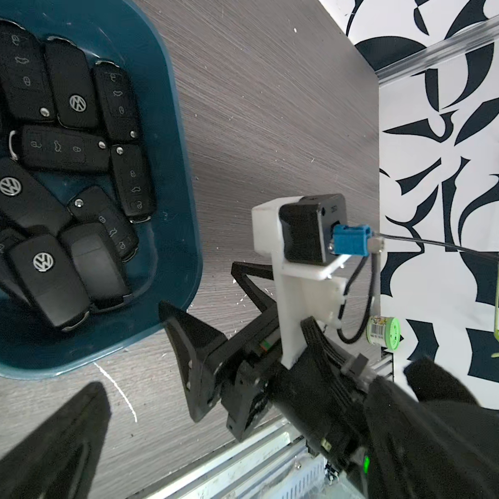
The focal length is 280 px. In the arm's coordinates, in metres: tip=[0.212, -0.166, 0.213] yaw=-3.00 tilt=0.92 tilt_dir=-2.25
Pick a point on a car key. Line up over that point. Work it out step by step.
Car key: at (1, 182)
Spot straight below the gripper: (87, 330)
Error right in the picture ≈ -0.055 m
Error up in the picture ≈ 0.097 m
Picture right, in the arm's axes = (cos(yaw), sin(yaw)) = (cos(-3.00), sin(-3.00)) = (-0.990, -0.141)
Picture up, in the arm's axes = (-sin(yaw), cos(yaw)) = (0.141, -0.990)
Move = error right × picture right + error up × picture up = -0.055 × (-0.990, -0.141) + 0.097 × (0.141, -0.990) = (0.068, -0.088) m
Target = tip + move = (0.212, -0.166) + (0.068, -0.088) = (0.280, -0.254) m
Distance to move = √(0.068² + (-0.088)²) = 0.111 m
Lined up to begin with (within 0.02 m)? 0.111 ≥ 0.02, so no
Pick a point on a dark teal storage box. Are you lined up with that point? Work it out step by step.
Dark teal storage box: at (7, 342)
Spot straight below the gripper: (87, 330)
Error right in the picture ≈ -0.047 m
Error up in the picture ≈ 0.000 m
Picture right, in the arm's axes = (cos(yaw), sin(yaw)) = (cos(-3.00), sin(-3.00)) = (-0.990, -0.141)
Picture up, in the arm's axes = (-sin(yaw), cos(yaw)) = (0.141, -0.990)
Move = error right × picture right + error up × picture up = -0.047 × (-0.990, -0.141) + 0.000 × (0.141, -0.990) = (0.047, 0.007) m
Target = tip + move = (0.212, -0.166) + (0.047, 0.007) = (0.259, -0.159) m
Distance to move = √(0.047² + 0.007²) = 0.048 m
Lined up (within 0.02 m)? 0.048 ≥ 0.02, so no
